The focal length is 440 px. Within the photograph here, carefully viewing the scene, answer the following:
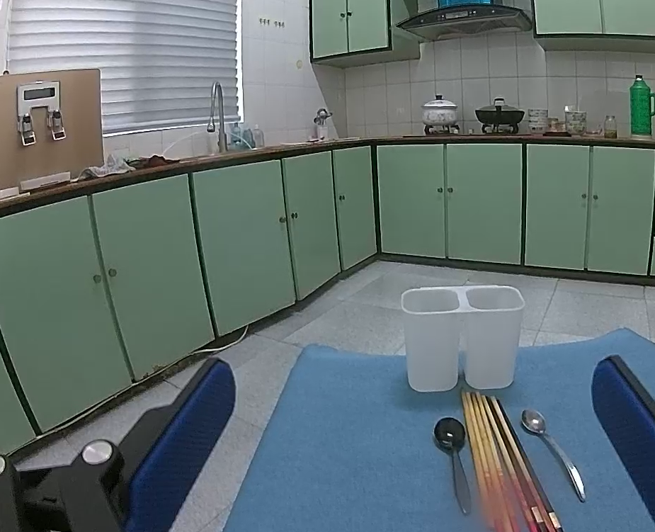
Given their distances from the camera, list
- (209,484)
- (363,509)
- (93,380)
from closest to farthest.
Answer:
(363,509) < (209,484) < (93,380)

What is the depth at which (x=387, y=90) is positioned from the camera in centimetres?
304.2

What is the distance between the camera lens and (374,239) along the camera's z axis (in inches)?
109.76

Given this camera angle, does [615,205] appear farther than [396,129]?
No

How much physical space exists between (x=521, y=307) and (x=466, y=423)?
0.154 metres

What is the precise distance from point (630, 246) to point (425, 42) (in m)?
1.967

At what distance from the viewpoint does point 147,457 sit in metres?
0.081

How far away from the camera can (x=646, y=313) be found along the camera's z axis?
1612 millimetres

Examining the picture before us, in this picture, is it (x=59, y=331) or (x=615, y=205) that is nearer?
(x=59, y=331)

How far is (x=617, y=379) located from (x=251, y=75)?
8.886 ft

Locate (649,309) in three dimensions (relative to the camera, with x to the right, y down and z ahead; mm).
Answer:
(1492, 232, 1635)

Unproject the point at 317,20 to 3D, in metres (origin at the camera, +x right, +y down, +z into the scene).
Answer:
(-0.136, -1.706, 2.721)

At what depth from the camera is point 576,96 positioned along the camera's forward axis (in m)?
2.269

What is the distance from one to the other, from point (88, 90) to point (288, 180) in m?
1.015

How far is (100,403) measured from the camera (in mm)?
1356

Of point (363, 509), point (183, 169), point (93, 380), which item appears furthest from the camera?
point (183, 169)

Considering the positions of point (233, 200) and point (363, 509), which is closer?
point (363, 509)

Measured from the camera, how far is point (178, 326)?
1.631 meters

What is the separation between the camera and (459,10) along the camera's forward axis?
2121mm

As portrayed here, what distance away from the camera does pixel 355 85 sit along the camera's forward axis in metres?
3.180

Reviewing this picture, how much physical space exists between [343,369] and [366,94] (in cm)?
292.4

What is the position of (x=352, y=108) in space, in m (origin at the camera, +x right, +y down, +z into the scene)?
(0.171, -1.223, 3.256)

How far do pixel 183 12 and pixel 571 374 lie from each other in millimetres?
2379
